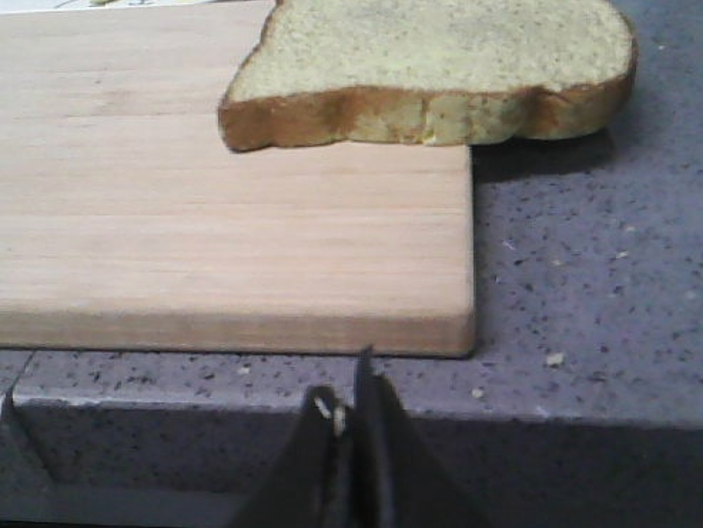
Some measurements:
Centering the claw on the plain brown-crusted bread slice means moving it 2.1 cm right and 4.4 cm up.
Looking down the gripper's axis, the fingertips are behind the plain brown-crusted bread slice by 15.8 cm.
